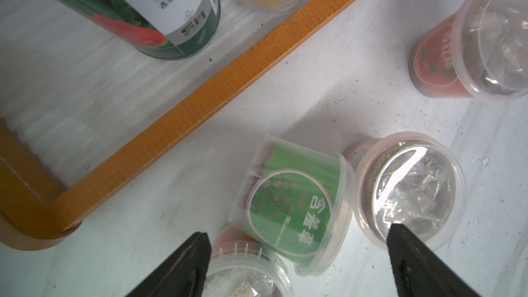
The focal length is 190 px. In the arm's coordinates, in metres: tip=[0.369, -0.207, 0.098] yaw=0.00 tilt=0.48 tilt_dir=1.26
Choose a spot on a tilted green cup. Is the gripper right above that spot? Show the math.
Tilted green cup: at (289, 203)
Where the gripper would land: (280, 220)
Offset right in the picture ~ 0.005 m
Offset up in the picture ~ 0.009 m
Picture right, in the arm's axes = (cos(yaw), sin(yaw)) = (cos(0.00), sin(0.00)) = (1.000, 0.000)
Picture up, in the arm's axes = (-sin(yaw), cos(yaw)) = (0.000, 1.000)
Move = offset right * picture right + offset up * picture up = 0.005 * (1.000, 0.000) + 0.009 * (0.000, 1.000) = (0.005, 0.009) m
Goal = tip + move = (0.369, -0.207) + (0.005, 0.009) = (0.374, -0.198) m
Distance to move = sqrt(0.005**2 + 0.009**2) = 0.010 m
Lined up (within 0.02 m)? 0.010 < 0.02, so yes
